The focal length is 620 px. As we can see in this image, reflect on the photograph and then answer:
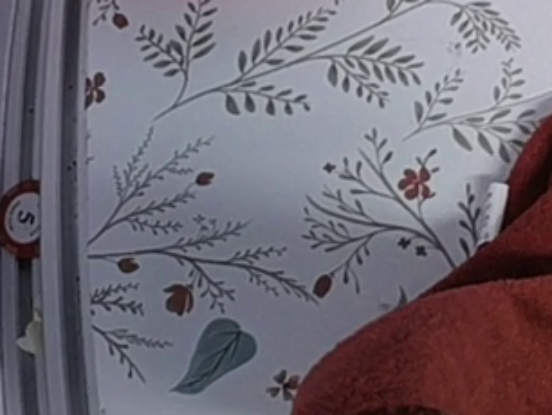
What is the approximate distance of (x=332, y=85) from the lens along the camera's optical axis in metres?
0.241

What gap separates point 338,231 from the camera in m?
0.222

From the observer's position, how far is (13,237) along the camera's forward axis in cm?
28.6

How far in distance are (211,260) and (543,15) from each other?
0.172 meters

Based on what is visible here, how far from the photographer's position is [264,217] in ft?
0.746

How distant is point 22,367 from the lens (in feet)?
0.873

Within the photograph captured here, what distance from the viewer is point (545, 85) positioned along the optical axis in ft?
0.749

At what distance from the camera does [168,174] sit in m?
0.238

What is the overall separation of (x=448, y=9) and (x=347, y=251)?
0.113 metres

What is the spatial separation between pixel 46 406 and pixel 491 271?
0.189 m

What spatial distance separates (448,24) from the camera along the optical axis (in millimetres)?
243

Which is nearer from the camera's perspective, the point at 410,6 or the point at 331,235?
the point at 331,235

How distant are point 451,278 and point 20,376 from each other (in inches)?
7.78

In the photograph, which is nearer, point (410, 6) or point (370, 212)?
point (370, 212)

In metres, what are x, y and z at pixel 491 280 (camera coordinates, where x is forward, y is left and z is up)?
(0.194, -0.071, -0.025)

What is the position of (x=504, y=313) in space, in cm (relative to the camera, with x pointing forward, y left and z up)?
(17.6, -6.9, -3.3)

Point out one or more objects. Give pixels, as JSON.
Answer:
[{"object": "metal rail", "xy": [40, 278]}]

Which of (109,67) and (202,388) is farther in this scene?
(109,67)
